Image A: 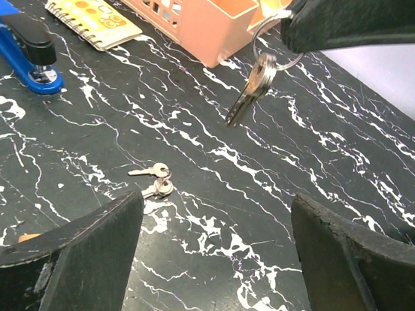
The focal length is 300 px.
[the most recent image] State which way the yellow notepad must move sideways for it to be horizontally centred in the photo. right
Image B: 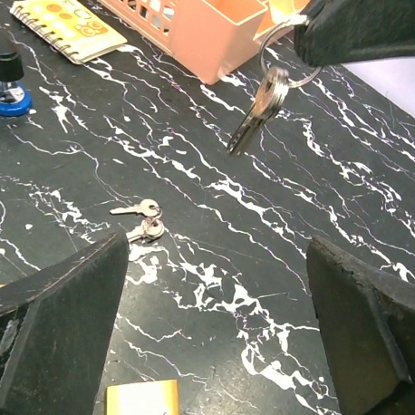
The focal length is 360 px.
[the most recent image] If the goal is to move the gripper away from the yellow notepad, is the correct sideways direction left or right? right
